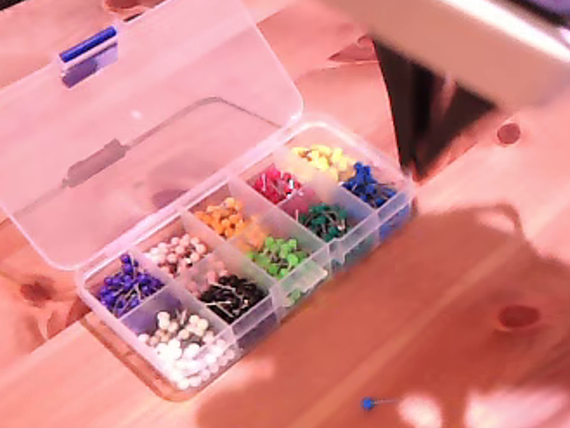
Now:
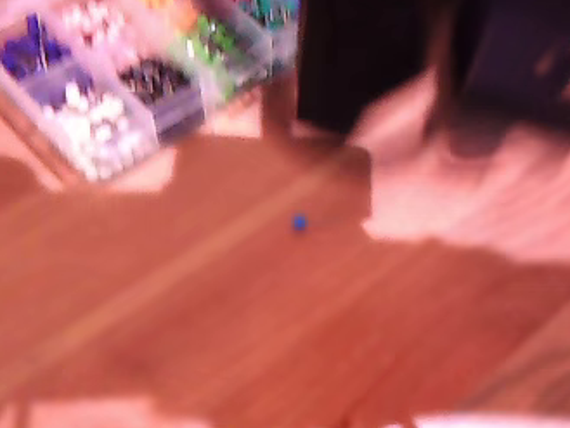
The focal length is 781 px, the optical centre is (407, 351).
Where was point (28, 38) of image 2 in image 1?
[123, 275]
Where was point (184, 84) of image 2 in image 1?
[257, 295]
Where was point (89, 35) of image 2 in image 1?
[174, 265]
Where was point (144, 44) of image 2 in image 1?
[221, 266]
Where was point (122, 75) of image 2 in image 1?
[204, 295]
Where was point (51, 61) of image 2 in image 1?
[144, 291]
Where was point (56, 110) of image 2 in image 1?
[149, 333]
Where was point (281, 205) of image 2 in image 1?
[350, 389]
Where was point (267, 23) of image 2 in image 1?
[324, 232]
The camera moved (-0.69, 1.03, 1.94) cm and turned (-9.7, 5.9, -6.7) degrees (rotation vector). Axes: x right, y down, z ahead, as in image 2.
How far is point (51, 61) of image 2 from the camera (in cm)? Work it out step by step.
Same point in image 1: (144, 291)
Lens distortion: small
Without the rotation = (144, 291) rotated by (9.7, -5.9, 6.7) degrees = (58, 112)
Parallax in y = 112 - 61 = 51 px
Pixels from centre = 112 - 351 = -239 px
Depth = (focal length × move down - pixels from centre × move ahead) / parallax = (781 × 1.03 - (-239) × 1.94) / 51 = (804.43 - (-463.66)) / 51 = 1268.09 / 51 = 24.9 cm
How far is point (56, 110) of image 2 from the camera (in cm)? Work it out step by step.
Same point in image 1: (149, 333)
Lens distortion: small
Without the rotation = (149, 333) rotated by (9.7, -5.9, 6.7) degrees = (62, 158)
Parallax in y = 158 - 110 = 48 px
Pixels from centre = 158 - 351 = -193 px
Depth = (focal length × move down - pixels from centre × move ahead) / parallax = (781 × 1.03 - (-193) × 1.94) / 48 = (804.43 - (-374.42)) / 48 = 1178.85 / 48 = 24.6 cm
